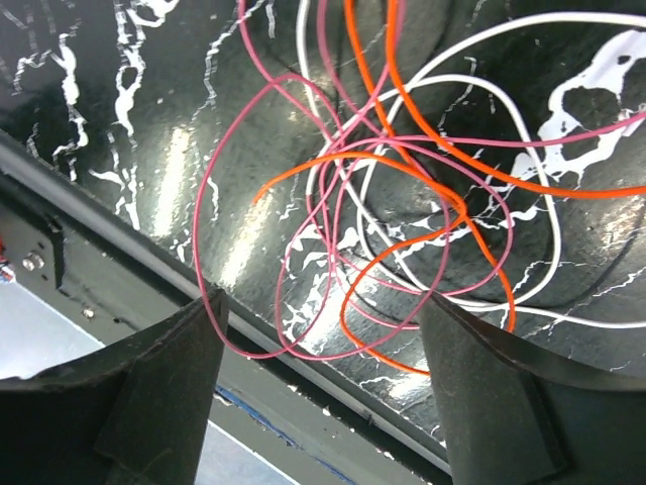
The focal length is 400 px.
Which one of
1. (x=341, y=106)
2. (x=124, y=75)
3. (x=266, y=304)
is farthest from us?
(x=266, y=304)

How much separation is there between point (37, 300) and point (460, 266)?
0.370 m

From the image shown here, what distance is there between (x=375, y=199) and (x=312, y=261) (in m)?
0.050

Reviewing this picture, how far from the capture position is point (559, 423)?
6.1 cm

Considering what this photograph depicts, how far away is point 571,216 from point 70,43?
0.727 feet

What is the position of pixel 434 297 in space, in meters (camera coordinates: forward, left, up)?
(0.136, -0.037, -0.017)

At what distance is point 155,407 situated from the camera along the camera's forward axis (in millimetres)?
87

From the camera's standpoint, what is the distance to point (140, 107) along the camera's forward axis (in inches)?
7.20

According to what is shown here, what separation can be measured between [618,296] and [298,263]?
0.435 ft

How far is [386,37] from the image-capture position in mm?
125

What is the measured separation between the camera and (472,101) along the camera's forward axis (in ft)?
0.412

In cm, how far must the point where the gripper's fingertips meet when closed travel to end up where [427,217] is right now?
5.2

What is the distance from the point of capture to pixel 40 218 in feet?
0.877

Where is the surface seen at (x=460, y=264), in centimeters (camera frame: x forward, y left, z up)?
(16.0, -5.4, -0.7)

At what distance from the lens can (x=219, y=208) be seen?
0.199 meters

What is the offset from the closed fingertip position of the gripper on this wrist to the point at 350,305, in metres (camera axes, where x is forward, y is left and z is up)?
(0.050, -0.014, -0.010)

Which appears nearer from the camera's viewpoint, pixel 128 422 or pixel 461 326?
pixel 128 422

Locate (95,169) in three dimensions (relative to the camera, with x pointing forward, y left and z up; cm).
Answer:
(22.1, 13.1, 4.4)

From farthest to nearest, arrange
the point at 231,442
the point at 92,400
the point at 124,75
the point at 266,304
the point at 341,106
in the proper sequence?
the point at 231,442 > the point at 266,304 > the point at 124,75 > the point at 341,106 > the point at 92,400

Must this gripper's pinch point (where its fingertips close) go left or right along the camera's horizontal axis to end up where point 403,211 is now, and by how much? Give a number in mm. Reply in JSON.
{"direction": "right", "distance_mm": 32}

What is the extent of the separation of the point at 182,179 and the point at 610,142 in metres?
0.177

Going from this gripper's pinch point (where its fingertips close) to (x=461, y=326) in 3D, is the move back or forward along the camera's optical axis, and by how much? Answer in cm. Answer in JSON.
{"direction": "back", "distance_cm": 4.4}

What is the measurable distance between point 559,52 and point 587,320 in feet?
0.326

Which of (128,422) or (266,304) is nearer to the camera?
(128,422)

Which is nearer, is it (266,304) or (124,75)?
(124,75)

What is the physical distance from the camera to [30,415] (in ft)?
0.167

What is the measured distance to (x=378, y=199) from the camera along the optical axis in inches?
6.27
